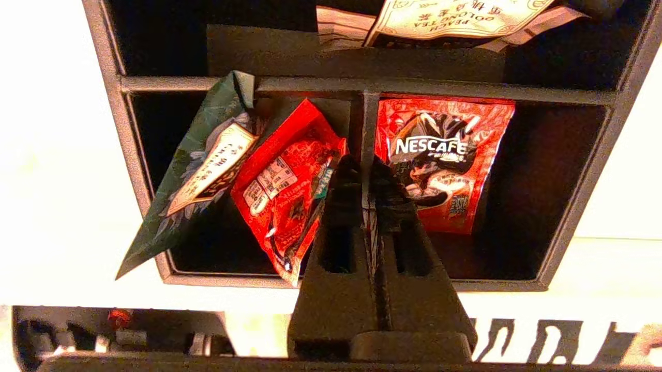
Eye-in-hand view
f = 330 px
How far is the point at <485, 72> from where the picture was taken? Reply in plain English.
The distance between the lens and the point at <485, 72> is 224 millimetres.
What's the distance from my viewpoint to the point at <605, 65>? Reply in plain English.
As far as I can tell, the point at <605, 65> is 157 millimetres from the camera.
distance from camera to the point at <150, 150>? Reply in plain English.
The point at <150, 150> appears at a camera distance of 173 millimetres.
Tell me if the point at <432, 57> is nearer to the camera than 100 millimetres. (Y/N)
N
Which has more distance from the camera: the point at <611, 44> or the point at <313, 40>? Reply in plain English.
Ranking the point at <313, 40> and the point at <611, 44> by depth, the farther comes out as the point at <313, 40>.
